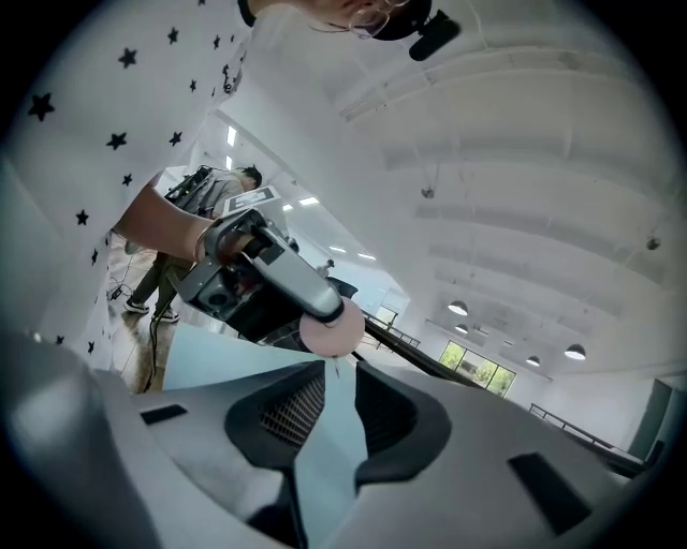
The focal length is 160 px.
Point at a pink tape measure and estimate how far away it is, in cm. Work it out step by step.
Location: (331, 331)
Opposite edges: (303, 343), (363, 319)
Span in the image = √((363 - 303)² + (343 - 319)²) = 65 px
Actual span ≈ 5.2 cm
Depth = focal length × actual span / span in the image = 160 × 5.2 / 65 = 12.8 cm
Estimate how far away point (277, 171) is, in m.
4.139
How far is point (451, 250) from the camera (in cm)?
377.7
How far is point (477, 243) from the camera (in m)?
3.018
